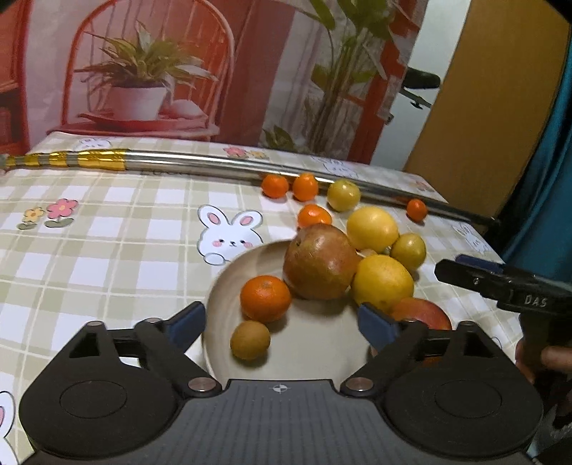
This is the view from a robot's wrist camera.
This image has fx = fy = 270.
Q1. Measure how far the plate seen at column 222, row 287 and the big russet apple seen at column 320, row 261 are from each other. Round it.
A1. Around 3 inches, point to point.

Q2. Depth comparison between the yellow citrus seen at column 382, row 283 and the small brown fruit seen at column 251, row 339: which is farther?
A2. Probably the yellow citrus.

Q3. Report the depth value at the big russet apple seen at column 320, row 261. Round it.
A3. Roughly 8 inches from the viewpoint.

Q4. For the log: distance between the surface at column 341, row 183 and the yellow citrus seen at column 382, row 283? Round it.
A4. 7 inches or so.

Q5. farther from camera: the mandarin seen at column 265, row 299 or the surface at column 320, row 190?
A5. the surface at column 320, row 190

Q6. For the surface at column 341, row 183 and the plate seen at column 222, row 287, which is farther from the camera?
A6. I'd go with the surface at column 341, row 183.

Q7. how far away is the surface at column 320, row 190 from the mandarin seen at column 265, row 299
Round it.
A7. Roughly 10 inches in a straight line.

